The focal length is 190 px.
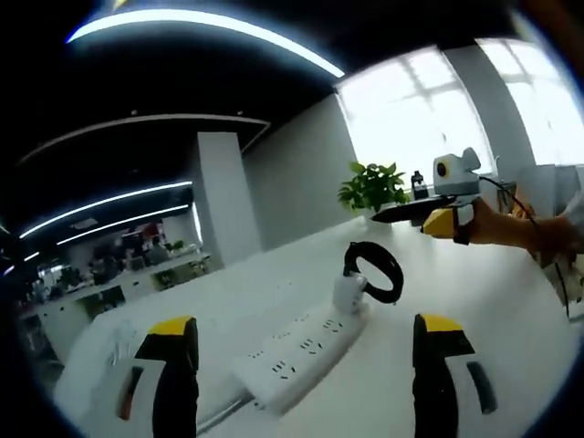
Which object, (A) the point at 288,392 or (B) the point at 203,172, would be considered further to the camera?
(B) the point at 203,172

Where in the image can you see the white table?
(511, 328)

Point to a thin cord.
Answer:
(219, 415)

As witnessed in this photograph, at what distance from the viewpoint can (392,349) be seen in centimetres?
17.7

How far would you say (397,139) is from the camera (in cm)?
196.1

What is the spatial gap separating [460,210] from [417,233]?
0.558 m

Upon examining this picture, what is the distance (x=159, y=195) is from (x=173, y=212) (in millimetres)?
613

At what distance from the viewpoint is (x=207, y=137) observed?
2841 mm

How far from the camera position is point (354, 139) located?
2329 mm

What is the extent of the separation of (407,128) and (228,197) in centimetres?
290.7

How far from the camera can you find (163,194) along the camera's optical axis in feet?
13.249

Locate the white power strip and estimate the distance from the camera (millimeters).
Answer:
[301, 352], 185 millimeters

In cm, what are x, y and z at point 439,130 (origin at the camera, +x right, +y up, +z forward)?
(159.2, 113.7, 157.2)

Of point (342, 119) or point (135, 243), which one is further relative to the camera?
point (135, 243)

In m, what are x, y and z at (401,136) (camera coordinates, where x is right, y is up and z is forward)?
(1.226, 1.122, 1.913)

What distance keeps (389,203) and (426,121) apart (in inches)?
67.48

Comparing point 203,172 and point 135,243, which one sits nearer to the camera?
point 203,172

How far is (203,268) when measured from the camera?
2471 mm

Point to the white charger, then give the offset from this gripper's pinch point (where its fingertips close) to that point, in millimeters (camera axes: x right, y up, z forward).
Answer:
(348,294), offset (65, -35, 114)

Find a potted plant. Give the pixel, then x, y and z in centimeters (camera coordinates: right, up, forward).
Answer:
(372,186), at (34.5, 20.3, 86.6)

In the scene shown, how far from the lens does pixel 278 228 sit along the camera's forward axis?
3.662 metres

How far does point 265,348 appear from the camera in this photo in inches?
7.99
